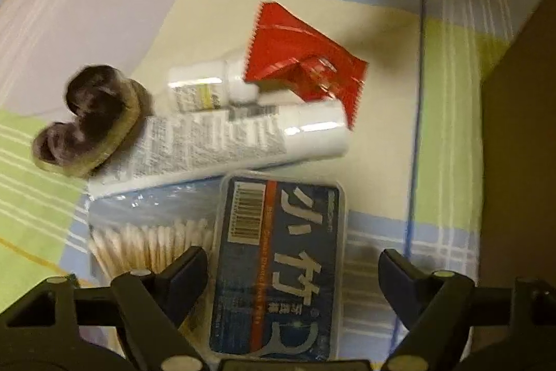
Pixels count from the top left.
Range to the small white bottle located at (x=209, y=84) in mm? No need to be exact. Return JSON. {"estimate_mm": 188}
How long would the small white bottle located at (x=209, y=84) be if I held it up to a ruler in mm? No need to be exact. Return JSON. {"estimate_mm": 38}
